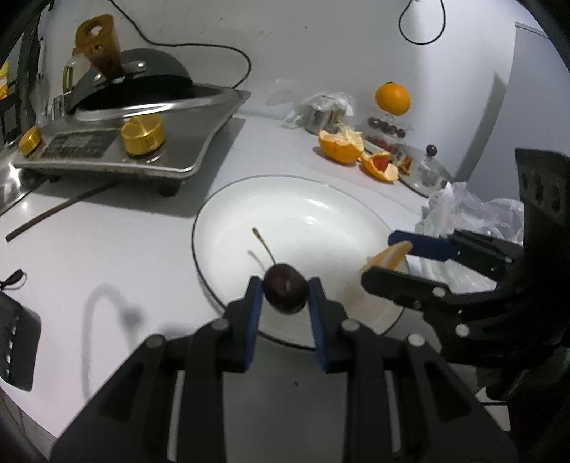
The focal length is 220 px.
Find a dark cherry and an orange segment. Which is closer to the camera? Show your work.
Dark cherry: pixel (285, 293), depth: about 10.8 cm
Orange segment: pixel (387, 256), depth: about 14.2 cm
Compare the depths: 10.8 < 14.2
Closer to the camera: dark cherry
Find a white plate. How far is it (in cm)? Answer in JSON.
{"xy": [321, 214], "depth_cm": 23.4}
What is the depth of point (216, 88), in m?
0.355
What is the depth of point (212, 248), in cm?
15.8
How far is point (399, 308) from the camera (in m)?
0.137
